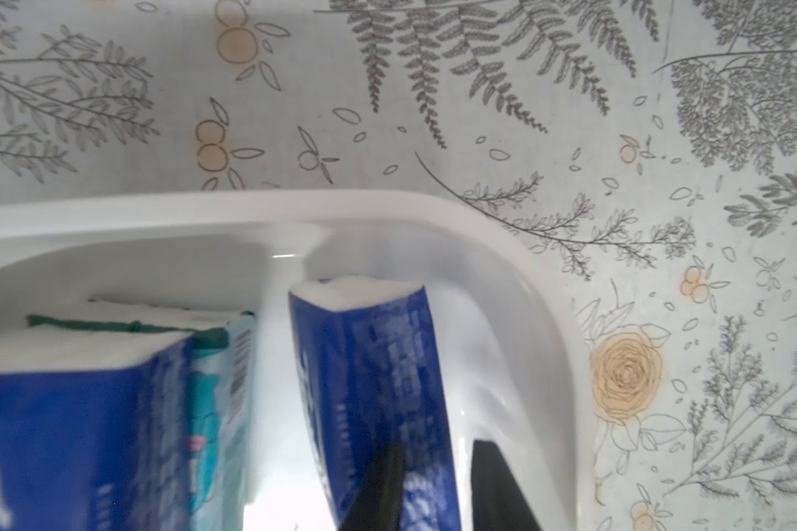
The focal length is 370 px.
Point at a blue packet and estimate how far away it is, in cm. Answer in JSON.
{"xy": [366, 350], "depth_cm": 9.0}
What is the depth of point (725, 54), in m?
0.165
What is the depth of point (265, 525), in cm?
13.7
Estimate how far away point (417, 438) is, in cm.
9.3
